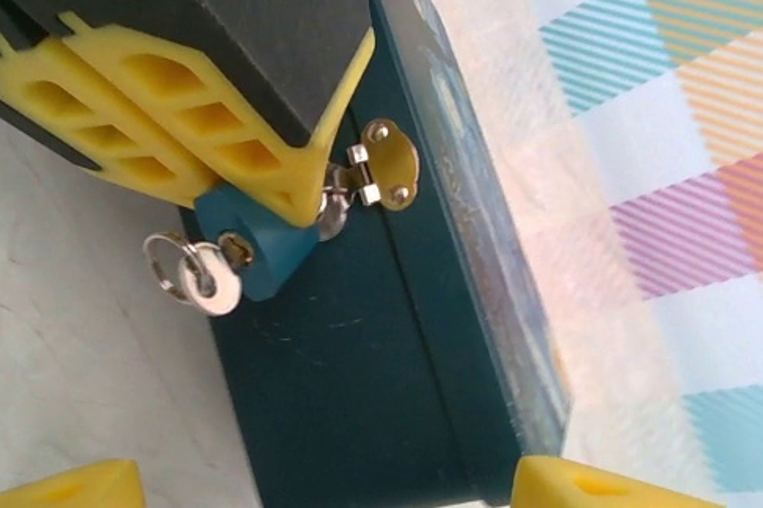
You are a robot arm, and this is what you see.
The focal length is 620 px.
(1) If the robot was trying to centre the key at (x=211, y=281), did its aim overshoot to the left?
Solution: No.
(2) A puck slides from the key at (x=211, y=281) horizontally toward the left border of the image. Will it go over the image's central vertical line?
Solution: No.
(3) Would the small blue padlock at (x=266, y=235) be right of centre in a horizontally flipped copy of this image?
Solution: Yes.
